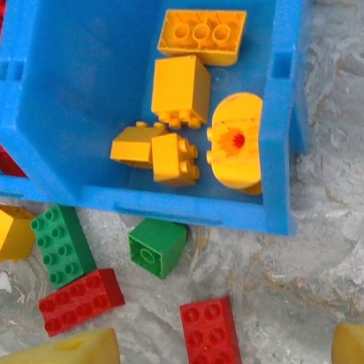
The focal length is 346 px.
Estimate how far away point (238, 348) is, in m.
0.242
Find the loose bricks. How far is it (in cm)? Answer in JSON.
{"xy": [212, 345], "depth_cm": 23.1}
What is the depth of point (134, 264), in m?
0.276
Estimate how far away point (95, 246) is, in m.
0.289
